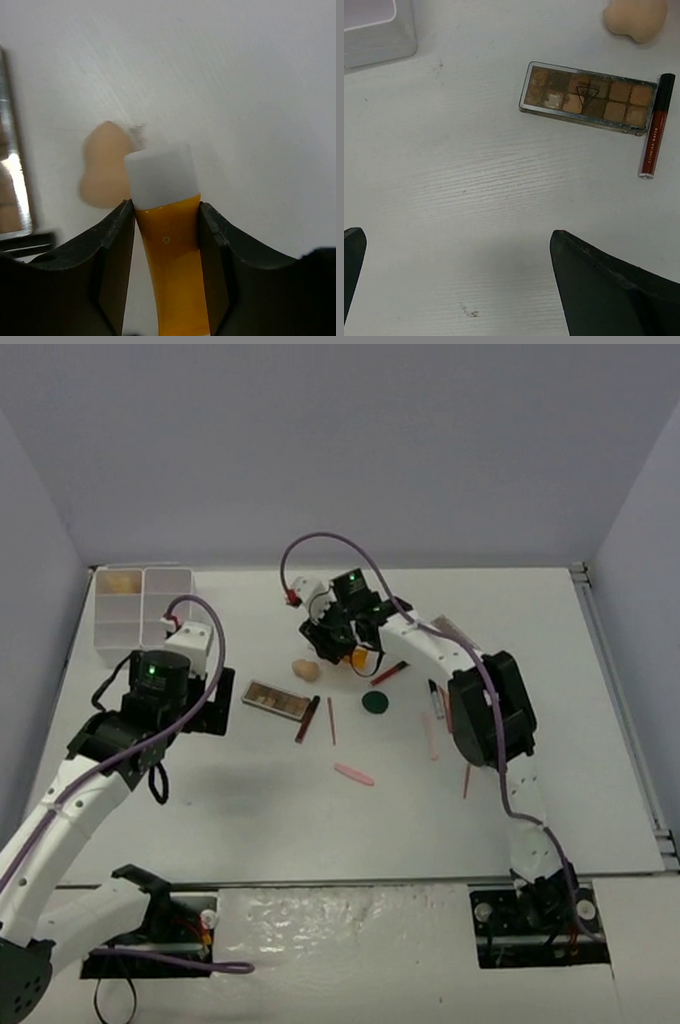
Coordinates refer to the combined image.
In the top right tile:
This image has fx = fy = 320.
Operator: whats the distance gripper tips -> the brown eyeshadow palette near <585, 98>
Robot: 24.1 centimetres
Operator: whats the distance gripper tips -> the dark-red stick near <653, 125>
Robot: 25.9 centimetres
